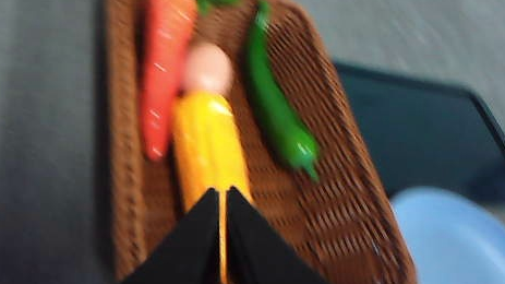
Point to a carrot. If something is missing from the image, reply 'can't see it'. Answer: 164,68
what's the in-plane offset to the basket at pixel 347,225 from the tool tip's line
Give it in millimetres. If something is missing from the image, reply 'can't see it'. Answer: Right: 89 mm; down: 154 mm
